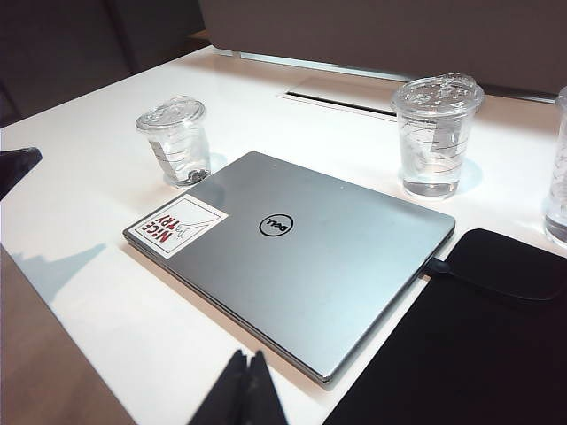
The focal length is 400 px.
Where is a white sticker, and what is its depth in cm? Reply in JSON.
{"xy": [186, 219], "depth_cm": 50.1}
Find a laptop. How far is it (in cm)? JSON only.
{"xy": [304, 252], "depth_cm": 42.1}
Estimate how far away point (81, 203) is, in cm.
60.6
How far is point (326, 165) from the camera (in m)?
0.594
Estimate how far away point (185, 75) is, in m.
1.048
